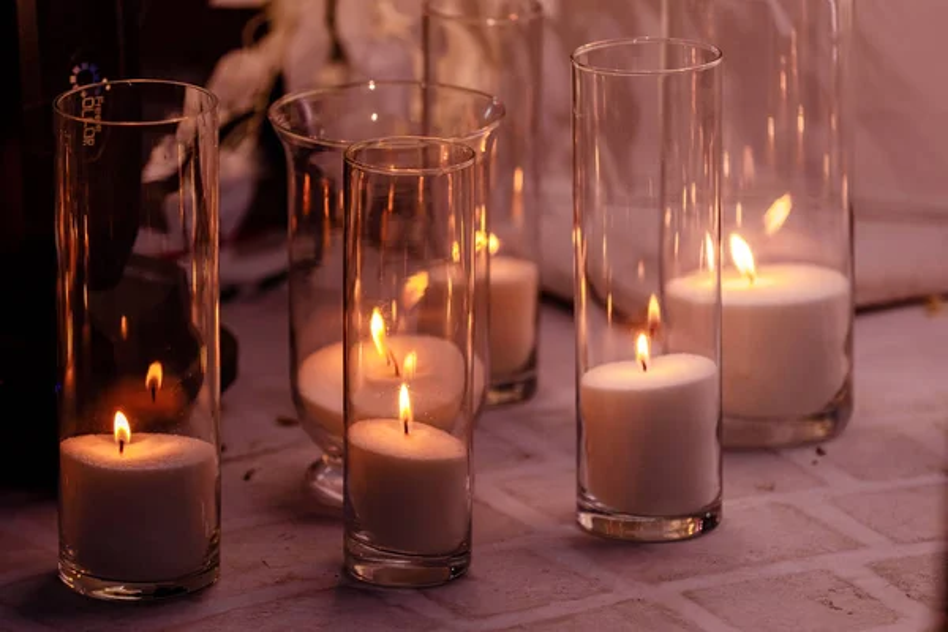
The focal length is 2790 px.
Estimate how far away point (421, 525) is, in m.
1.405
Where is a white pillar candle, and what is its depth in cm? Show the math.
Location: (770, 335)
Endpoints: (665, 293), (849, 368)
Apparent span = sqrt((849 - 665)^2 + (368 - 293)^2) = 199 px
Actual span: about 11.4 cm
Depth = focal length * actual span / apparent span = 2790 * 11.4 / 199 = 159.8 cm
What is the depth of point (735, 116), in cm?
159.0
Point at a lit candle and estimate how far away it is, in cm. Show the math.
Location: (651, 433)
Endpoints: (645, 334), (653, 515)
Apparent span = sqrt((653 - 645)^2 + (515 - 334)^2) = 181 px
Actual span: about 9.5 cm
Depth = focal length * actual span / apparent span = 2790 * 9.5 / 181 = 146.4 cm
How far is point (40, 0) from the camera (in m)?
1.475
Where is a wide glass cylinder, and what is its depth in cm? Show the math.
Location: (139, 337)
Endpoints: (135, 81), (139, 598)
Apparent span = sqrt((139 - 135)^2 + (598 - 81)^2) = 517 px
Actual span: about 25.8 cm
Depth = focal length * actual span / apparent span = 2790 * 25.8 / 517 = 139.2 cm
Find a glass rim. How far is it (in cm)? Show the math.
Location: (372, 86)
Endpoints: (267, 114), (501, 101)
Apparent span = sqrt((501 - 267)^2 + (114 - 101)^2) = 234 px
Actual span: about 12.5 cm
Depth = focal length * actual span / apparent span = 2790 * 12.5 / 234 = 149.0 cm
